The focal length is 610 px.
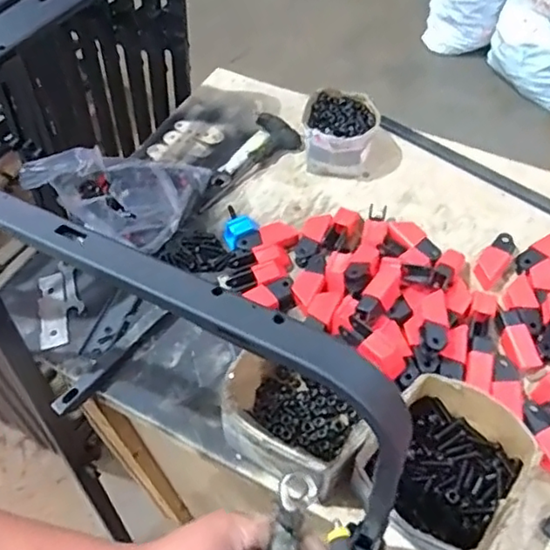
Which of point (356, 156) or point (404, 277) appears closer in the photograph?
point (404, 277)

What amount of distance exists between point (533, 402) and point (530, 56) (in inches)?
75.98

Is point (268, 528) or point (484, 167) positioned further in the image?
point (484, 167)

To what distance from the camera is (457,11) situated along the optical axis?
239.3 centimetres

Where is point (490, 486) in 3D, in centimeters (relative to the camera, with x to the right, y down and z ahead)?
(22.0, 21.6, 63.1)

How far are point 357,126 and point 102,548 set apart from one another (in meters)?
0.70

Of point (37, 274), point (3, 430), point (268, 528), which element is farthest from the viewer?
point (3, 430)

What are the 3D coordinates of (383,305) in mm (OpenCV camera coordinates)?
(138, 38, 765)

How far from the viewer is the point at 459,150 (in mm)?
982

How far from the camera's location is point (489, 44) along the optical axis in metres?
2.46

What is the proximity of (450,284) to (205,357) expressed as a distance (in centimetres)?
32.9

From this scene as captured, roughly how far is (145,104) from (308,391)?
2.308 feet

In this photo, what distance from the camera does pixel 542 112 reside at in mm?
2399

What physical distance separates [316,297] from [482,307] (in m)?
0.21

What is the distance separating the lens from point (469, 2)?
92.55 inches

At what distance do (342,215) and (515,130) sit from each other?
1.83 meters

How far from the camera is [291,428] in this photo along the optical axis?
0.70 m

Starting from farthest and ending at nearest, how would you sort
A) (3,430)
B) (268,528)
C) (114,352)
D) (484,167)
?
(3,430) → (484,167) → (114,352) → (268,528)

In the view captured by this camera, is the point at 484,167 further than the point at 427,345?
Yes

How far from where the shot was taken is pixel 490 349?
28.92 inches

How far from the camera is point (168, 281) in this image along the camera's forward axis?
45.1 cm

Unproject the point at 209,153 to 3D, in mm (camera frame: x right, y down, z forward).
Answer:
(-108, -201, 993)

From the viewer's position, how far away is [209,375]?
0.77 meters
